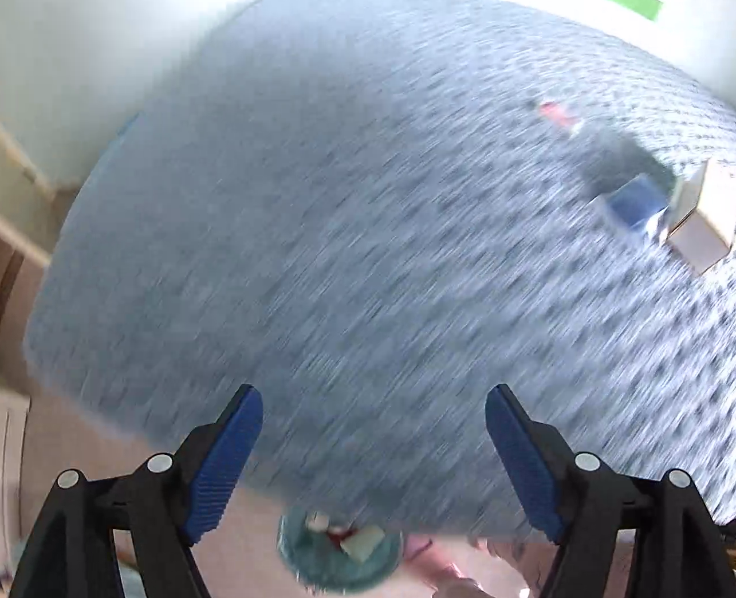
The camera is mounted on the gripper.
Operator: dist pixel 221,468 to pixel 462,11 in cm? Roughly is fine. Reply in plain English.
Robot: About 57cm.
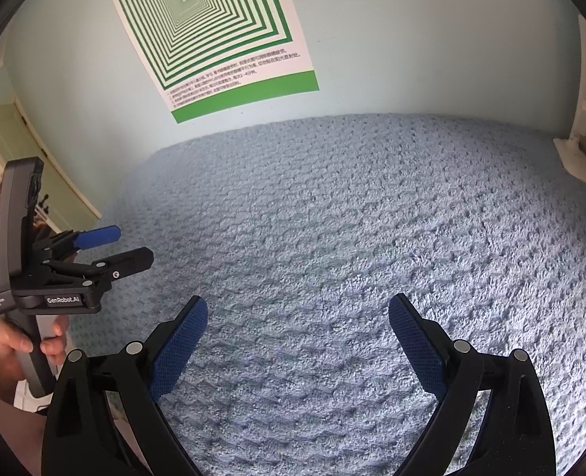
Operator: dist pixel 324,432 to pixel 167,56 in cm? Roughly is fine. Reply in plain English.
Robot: About 77cm.
